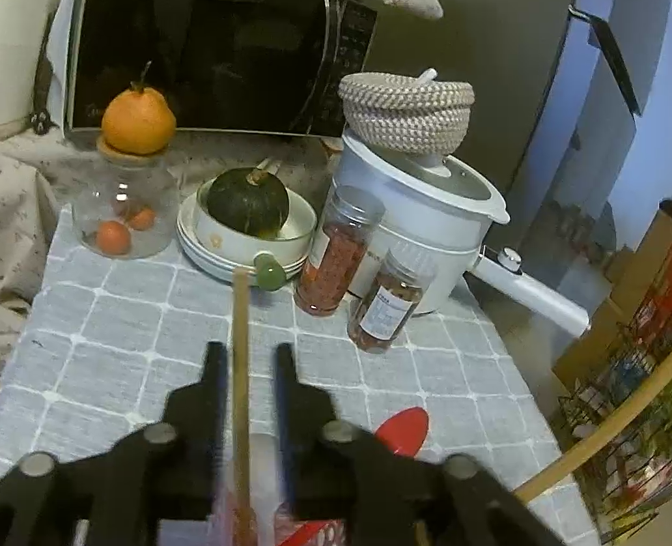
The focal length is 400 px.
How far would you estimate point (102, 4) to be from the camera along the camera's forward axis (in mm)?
315

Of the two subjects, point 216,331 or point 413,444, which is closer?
point 413,444

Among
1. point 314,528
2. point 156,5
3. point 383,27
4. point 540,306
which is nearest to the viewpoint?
point 314,528

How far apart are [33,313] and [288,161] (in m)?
0.484

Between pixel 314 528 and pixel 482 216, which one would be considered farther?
pixel 482 216

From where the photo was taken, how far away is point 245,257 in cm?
42.3

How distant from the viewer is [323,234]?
0.425m

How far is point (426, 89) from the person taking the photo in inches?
15.80

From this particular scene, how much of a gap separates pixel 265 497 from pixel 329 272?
281mm

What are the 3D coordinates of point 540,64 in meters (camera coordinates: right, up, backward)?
(0.363, 0.332, -0.543)

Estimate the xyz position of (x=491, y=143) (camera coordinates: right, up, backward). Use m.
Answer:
(0.285, 0.222, -0.650)

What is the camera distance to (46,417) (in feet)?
0.783

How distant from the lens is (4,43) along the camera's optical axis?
0.303 metres

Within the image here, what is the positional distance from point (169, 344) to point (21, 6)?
0.463 metres

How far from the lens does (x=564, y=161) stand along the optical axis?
57.1 cm

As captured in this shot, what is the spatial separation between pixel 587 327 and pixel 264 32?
0.600m

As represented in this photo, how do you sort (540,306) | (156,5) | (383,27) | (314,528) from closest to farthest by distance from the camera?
(314,528)
(156,5)
(540,306)
(383,27)

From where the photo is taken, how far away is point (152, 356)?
1.094ft

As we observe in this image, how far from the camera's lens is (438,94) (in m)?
0.405

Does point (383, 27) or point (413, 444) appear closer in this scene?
point (413, 444)

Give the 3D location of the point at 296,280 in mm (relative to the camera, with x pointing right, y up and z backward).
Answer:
(-50, -9, -508)

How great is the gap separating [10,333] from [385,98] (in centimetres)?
60.4

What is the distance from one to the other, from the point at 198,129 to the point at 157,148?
142 mm
